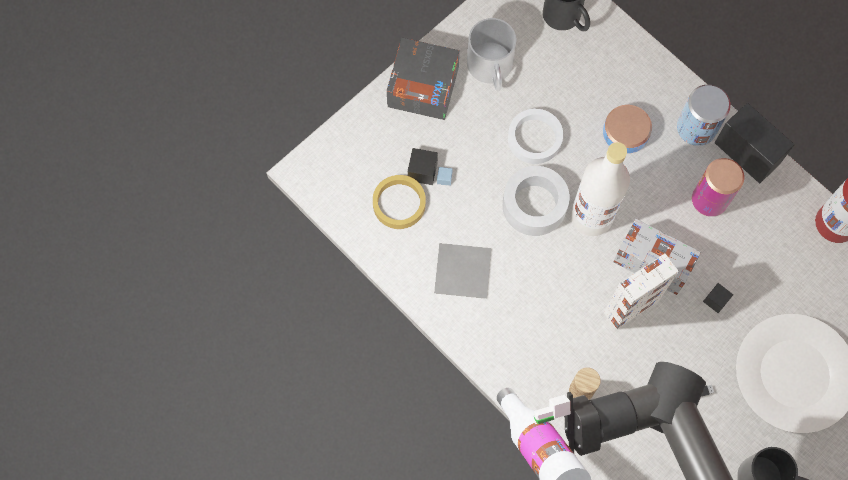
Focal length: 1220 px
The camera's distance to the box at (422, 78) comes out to 2.19 m.
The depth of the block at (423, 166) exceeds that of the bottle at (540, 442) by 0.46 m.
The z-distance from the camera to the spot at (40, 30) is 3.12 m.
